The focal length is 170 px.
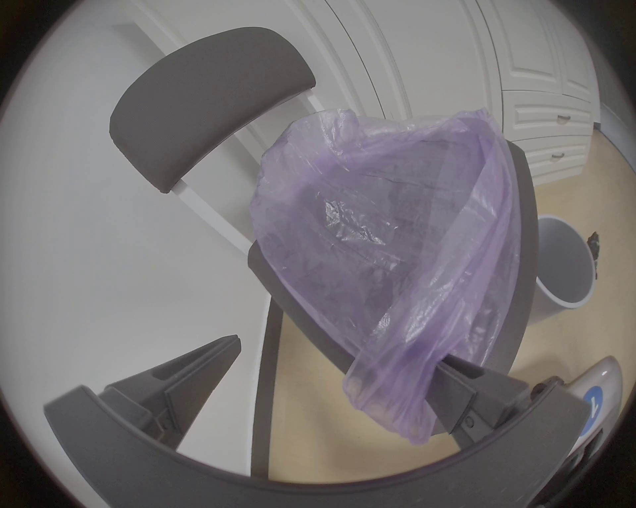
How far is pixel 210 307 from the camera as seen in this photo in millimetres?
453

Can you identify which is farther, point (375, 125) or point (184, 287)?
point (184, 287)

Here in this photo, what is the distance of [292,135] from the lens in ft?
0.620

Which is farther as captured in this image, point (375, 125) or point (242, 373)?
point (242, 373)

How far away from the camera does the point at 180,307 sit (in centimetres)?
37.4

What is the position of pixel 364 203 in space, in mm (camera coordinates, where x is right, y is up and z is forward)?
(48, 53, 171)

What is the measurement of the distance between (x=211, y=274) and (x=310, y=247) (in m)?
0.479

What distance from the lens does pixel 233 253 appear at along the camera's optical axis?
578mm

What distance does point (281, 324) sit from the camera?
716 mm

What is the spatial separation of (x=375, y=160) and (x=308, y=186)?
110mm

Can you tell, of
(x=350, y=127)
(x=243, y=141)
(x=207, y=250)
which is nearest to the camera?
(x=350, y=127)

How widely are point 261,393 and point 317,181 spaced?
68.4 cm

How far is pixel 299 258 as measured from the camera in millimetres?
144

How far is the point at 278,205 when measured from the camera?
174mm

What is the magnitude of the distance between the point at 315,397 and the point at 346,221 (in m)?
0.598

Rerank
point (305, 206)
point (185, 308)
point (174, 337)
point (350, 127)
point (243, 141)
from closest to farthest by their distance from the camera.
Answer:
point (305, 206) < point (350, 127) < point (174, 337) < point (185, 308) < point (243, 141)

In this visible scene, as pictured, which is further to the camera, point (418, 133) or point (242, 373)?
point (242, 373)

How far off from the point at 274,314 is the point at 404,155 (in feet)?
2.310

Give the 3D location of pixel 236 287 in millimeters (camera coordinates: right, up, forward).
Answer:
(-284, -114, 560)

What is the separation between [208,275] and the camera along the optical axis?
1.573ft

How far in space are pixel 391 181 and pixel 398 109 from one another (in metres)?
0.357

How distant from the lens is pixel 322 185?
18.6cm

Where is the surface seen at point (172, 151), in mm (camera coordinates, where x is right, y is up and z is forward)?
(-213, 151, 179)
